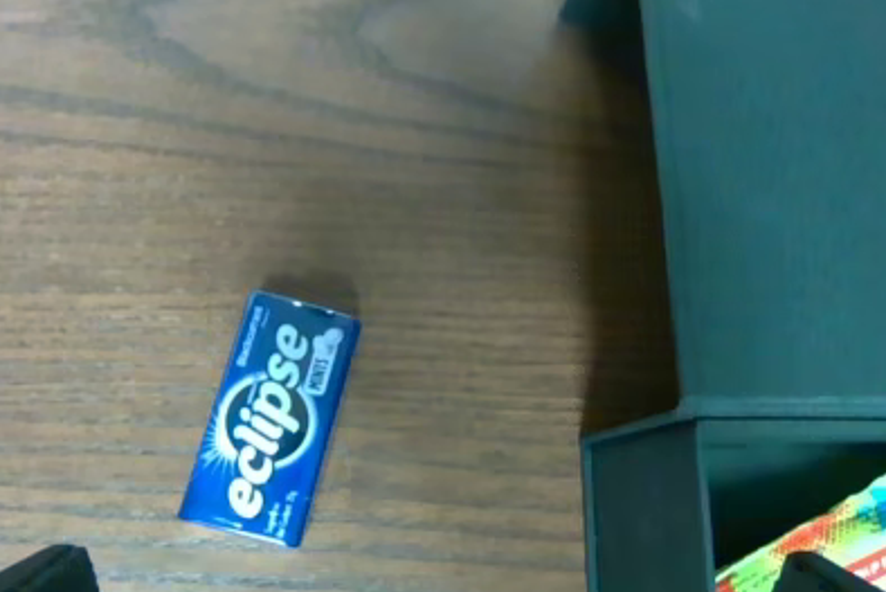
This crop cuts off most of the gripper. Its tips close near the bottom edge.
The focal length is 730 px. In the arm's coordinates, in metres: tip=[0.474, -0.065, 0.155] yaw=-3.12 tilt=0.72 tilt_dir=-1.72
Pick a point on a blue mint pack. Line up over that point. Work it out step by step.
Blue mint pack: pixel (279, 392)
Going straight down, the gripper lands at: (355, 546)
Error right in the image ~ -0.027 m
Error up in the image ~ 0.048 m
Image right, in the arm's axes = (cos(yaw), sin(yaw)) = (cos(-3.12), sin(-3.12)) = (-1.000, -0.022)
Image up, in the arm's axes = (-sin(yaw), cos(yaw)) = (0.022, -1.000)
Move = error right * image right + error up * image up = -0.027 * (-1.000, -0.022) + 0.048 * (0.022, -1.000) = (0.028, -0.047) m
Goal = tip + move = (0.474, -0.065) + (0.028, -0.047) = (0.502, -0.112) m
Length of the move = sqrt(0.028**2 + (-0.047)**2) = 0.055 m
Lined up before moving (within 0.02 m)? 0.055 >= 0.02, so no
